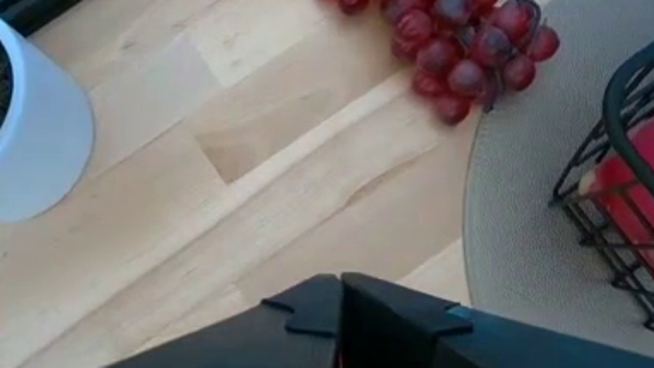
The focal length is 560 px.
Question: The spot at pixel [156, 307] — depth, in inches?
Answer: 11.5 inches

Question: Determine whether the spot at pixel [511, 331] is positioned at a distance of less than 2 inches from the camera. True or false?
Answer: false

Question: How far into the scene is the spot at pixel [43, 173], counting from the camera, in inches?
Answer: 10.8 inches

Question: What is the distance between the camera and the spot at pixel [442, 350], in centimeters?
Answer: 6.4 centimeters

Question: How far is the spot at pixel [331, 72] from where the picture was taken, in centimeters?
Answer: 32.1 centimeters

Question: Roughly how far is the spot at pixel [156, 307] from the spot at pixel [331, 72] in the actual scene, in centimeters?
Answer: 16.3 centimeters

